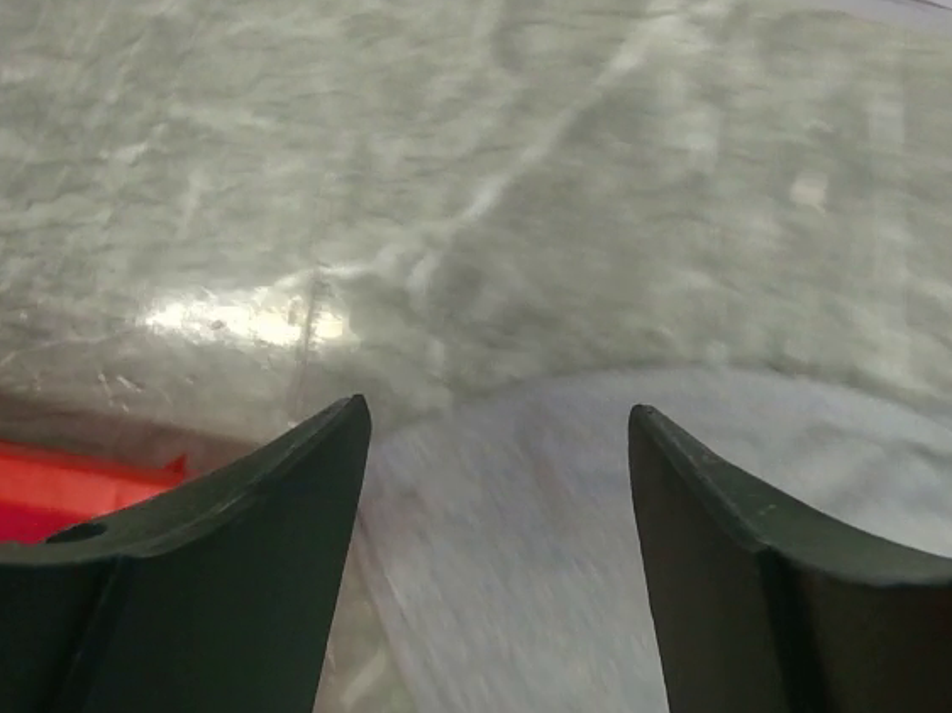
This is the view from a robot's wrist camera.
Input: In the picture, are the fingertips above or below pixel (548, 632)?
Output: Above.
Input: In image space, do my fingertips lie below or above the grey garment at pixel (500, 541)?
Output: Above.
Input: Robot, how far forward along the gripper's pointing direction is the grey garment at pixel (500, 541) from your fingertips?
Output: Approximately 3.5 cm.
